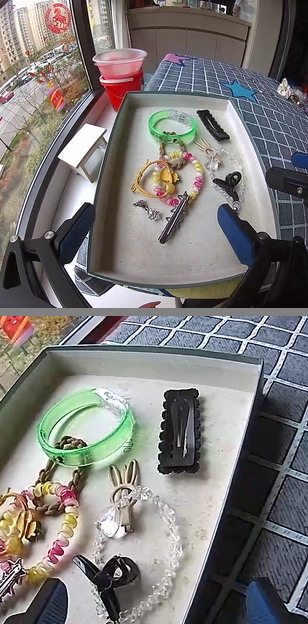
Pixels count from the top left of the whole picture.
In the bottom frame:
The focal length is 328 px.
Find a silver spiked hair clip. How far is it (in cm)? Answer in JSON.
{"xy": [5, 582], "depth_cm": 19.1}
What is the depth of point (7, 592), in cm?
19.3
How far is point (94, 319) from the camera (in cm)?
109.4
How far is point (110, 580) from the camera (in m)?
0.175
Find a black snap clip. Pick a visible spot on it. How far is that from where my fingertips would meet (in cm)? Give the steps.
Where the fingertips would meet: at (158, 591), depth ≈ 12.9 cm
Black snap clip: at (181, 439), depth ≈ 22.6 cm
Ahead = object depth − fingertip depth = 22.6 − 12.9 = 9.7 cm
Right of the fingertips ≈ 1.7 cm
Down from the fingertips ≈ -8.0 cm
Straight-line distance = √(ahead² + right² + down²) = √(9.7² + 1.7² + (-8.0)²) = 12.7 cm
